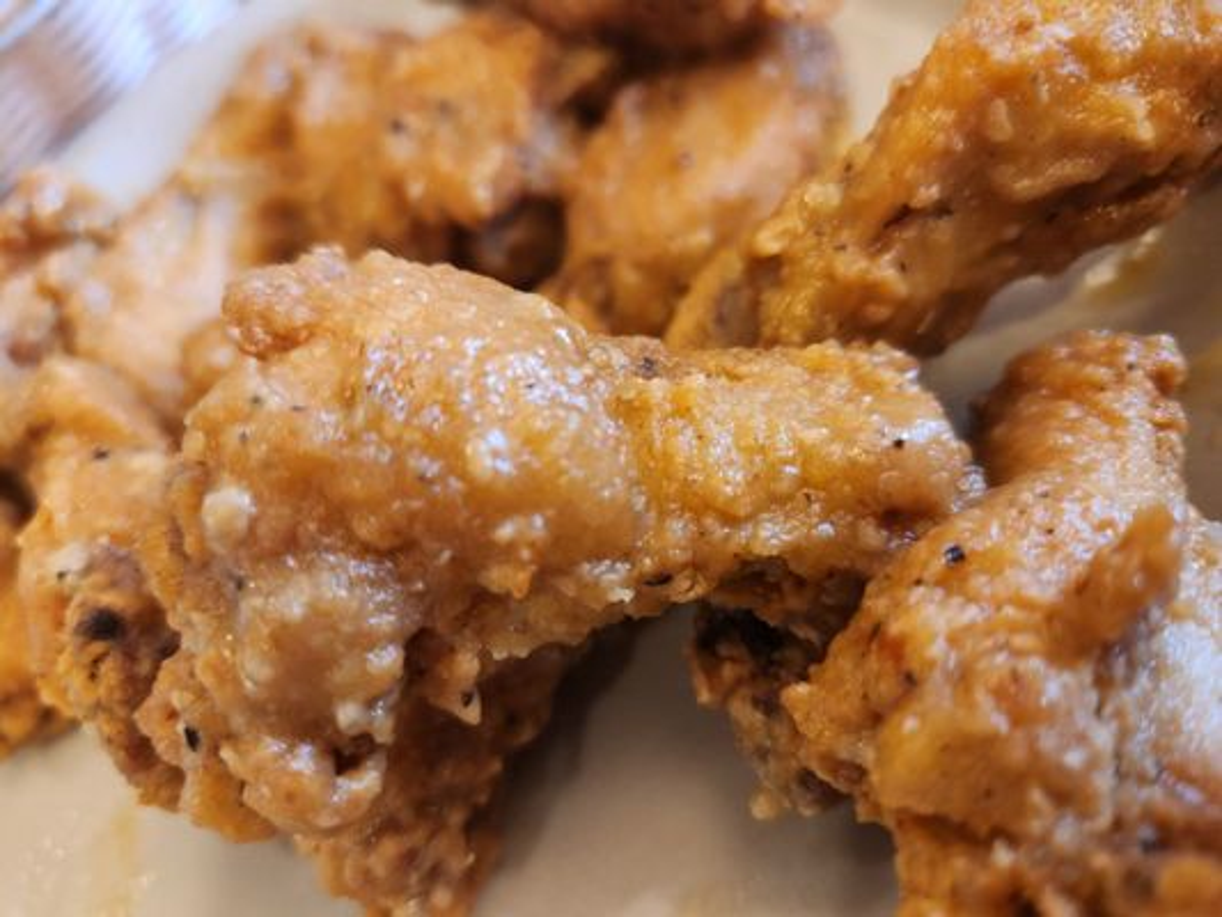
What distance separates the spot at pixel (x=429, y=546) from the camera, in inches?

8.4

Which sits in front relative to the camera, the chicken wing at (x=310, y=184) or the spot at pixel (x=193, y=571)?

spot at pixel (x=193, y=571)

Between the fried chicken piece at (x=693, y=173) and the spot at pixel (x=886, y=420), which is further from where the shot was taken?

fried chicken piece at (x=693, y=173)

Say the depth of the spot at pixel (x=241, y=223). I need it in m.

0.292

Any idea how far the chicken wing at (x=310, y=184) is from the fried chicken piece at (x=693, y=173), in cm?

5.8

